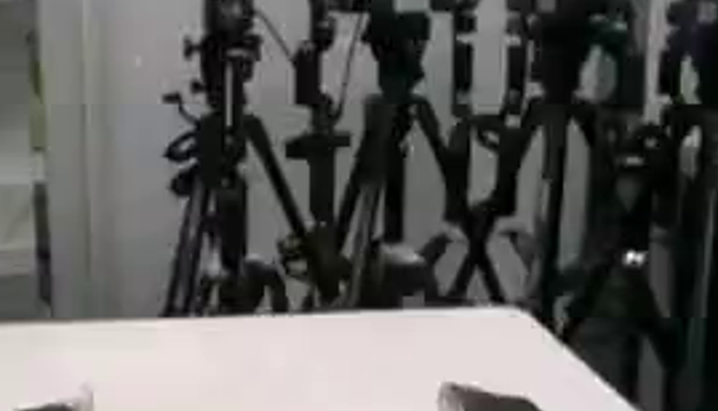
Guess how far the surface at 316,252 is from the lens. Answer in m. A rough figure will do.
1.36m
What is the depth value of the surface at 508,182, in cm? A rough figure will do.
157cm
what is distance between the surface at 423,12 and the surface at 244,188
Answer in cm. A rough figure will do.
41cm
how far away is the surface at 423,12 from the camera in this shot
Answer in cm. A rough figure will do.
138cm
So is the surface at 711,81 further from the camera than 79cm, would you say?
yes
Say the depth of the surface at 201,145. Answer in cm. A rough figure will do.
129cm
